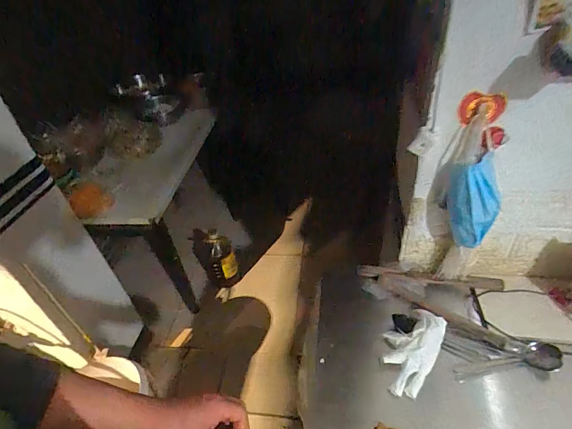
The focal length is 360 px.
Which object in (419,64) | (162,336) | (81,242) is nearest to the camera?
(419,64)

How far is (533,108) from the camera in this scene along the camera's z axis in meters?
0.51

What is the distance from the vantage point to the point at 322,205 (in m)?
1.83

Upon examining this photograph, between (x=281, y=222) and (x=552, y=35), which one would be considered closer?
(x=552, y=35)

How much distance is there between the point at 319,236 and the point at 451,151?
1.39 metres

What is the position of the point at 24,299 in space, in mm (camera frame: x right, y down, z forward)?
(-770, 251, 1054)

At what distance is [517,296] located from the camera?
682 mm

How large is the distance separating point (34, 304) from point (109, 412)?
32.60 inches

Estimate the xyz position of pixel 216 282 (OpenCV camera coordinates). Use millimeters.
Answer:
(-355, 350, 1834)

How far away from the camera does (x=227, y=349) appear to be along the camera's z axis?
1.79m

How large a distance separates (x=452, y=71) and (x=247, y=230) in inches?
64.38

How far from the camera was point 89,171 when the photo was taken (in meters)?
1.29

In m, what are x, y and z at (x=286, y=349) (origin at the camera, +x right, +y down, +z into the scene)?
(0.004, 0.631, 1.675)

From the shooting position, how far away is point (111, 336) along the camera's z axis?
1.57 m

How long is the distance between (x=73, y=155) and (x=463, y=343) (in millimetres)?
1327

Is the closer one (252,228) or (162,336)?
(162,336)

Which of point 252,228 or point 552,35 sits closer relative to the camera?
point 552,35

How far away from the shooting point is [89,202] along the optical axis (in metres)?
1.29

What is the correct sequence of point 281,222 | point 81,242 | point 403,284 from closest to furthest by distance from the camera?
point 403,284, point 81,242, point 281,222

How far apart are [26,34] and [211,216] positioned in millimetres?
1155

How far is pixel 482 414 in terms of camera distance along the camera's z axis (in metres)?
0.55

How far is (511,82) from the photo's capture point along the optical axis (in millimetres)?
494

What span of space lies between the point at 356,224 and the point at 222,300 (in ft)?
2.60
